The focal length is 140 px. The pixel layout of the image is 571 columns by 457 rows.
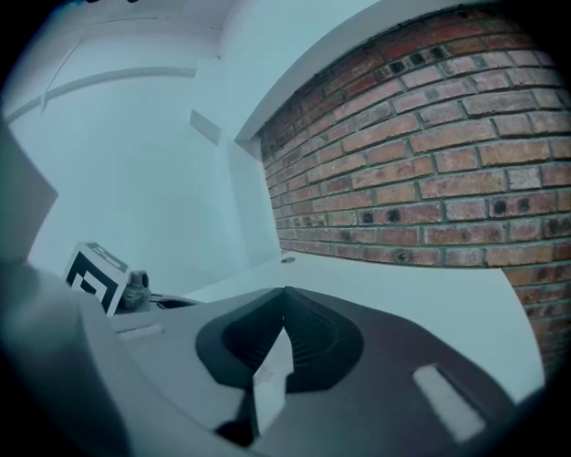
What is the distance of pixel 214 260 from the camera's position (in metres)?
0.704

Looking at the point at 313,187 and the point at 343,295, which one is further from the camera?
the point at 313,187

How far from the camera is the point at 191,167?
63.3cm

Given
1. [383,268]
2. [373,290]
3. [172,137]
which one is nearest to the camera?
[373,290]

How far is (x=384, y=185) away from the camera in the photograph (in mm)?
321

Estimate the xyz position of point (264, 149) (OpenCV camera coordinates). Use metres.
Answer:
(-0.114, -0.437, 0.690)

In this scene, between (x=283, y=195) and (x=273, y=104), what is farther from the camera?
(x=283, y=195)

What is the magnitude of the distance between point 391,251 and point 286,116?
0.667 metres

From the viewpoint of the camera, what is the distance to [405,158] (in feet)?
0.848

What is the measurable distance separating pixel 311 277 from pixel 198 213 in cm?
64.1

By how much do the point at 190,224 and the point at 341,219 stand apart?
2.341 ft

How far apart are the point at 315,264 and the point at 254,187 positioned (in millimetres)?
506

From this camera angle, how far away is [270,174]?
0.707 metres

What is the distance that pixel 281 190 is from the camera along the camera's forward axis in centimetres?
66.4

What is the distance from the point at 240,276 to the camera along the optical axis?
20.74 inches

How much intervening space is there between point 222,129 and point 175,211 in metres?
0.502

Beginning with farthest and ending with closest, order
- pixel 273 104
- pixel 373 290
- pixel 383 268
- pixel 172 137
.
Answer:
pixel 172 137
pixel 273 104
pixel 383 268
pixel 373 290

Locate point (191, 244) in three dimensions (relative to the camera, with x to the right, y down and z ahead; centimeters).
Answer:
(-49.1, 8.3, 63.6)

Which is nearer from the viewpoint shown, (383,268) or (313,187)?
(383,268)

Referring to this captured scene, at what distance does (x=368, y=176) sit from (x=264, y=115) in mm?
514

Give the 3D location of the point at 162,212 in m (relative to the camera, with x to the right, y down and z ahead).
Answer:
(-0.615, -0.078, 0.555)

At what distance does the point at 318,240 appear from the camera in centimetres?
55.2

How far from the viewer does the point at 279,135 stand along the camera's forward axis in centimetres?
57.9
